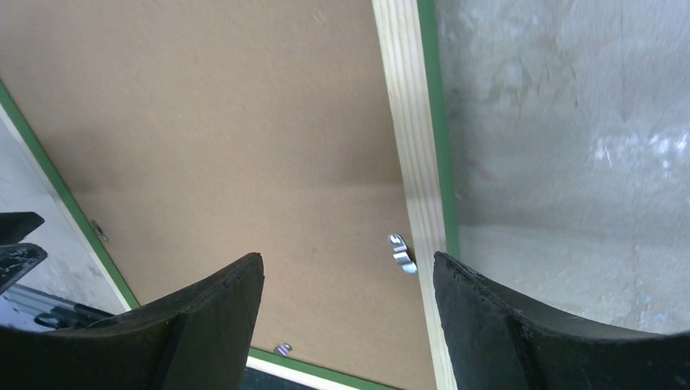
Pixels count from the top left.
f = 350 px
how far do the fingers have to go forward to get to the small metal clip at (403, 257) Approx. 0.8 in
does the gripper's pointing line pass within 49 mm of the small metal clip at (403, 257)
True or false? True
